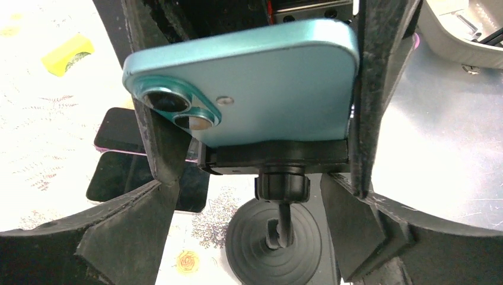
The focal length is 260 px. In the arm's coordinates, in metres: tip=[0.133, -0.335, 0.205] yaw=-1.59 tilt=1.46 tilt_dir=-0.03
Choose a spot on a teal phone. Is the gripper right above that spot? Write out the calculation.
Teal phone: pixel (250, 86)
Where the gripper would land: (249, 177)
Gap right in the picture ≈ -0.010 m
Gap up in the picture ≈ -0.012 m (measured in the arm's xy plane; from this camera angle, the point appears above the landing spot)
Picture right, in the arm's axes = (cos(yaw), sin(yaw)) = (cos(-1.59), sin(-1.59)) = (-0.019, -1.000)
Picture up, in the arm's axes = (-sin(yaw), cos(yaw)) = (1.000, -0.019)
Move = gap right * picture right + gap up * picture up = -0.010 * (-0.019, -1.000) + (-0.012) * (1.000, -0.019) = (-0.012, 0.010) m
Goal = tip + move = (0.133, -0.335) + (-0.012, 0.010) = (0.121, -0.325) m
Length of the move = sqrt((-0.012)^2 + 0.010^2) = 0.016 m
Lined up (within 0.02 m)? 0.016 < 0.02, so yes
